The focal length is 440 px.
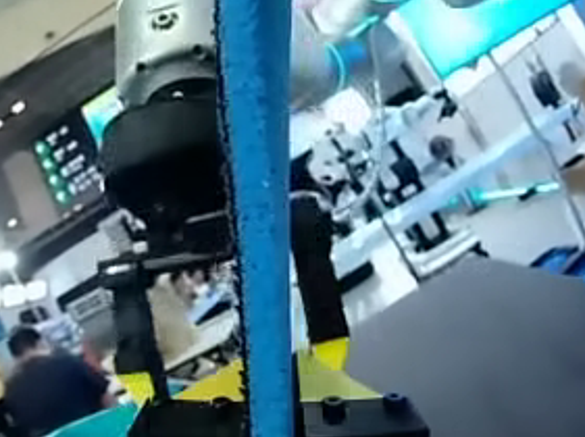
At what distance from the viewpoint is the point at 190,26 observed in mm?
245

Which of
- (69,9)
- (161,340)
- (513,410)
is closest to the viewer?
(513,410)

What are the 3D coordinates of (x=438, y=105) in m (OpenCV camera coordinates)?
(1.025, -0.780, 2.894)

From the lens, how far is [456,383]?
1.682 feet

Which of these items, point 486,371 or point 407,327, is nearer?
point 486,371

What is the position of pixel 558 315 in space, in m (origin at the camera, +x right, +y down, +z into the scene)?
(0.353, 0.134, 0.500)

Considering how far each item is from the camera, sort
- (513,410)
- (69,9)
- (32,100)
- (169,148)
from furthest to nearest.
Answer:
(32,100) > (69,9) > (513,410) > (169,148)

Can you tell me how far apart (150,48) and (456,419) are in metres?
0.470

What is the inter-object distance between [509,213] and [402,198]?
148.2 centimetres

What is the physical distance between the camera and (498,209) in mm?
4293

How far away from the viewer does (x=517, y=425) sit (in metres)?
0.362

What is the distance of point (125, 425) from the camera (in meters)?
0.729

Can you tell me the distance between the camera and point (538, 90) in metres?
2.961

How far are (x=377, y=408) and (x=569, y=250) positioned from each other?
2.380 metres

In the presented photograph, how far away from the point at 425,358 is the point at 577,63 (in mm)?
3084

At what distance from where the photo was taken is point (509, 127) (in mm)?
3779

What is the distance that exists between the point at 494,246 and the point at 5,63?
6187 millimetres

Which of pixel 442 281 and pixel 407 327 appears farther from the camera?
pixel 442 281

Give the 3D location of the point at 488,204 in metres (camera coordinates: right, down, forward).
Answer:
(2.262, -0.128, 4.745)

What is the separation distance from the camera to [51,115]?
256.26 inches

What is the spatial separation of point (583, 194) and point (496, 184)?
3203mm

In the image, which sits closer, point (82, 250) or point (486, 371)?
point (486, 371)

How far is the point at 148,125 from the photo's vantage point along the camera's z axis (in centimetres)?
17.9
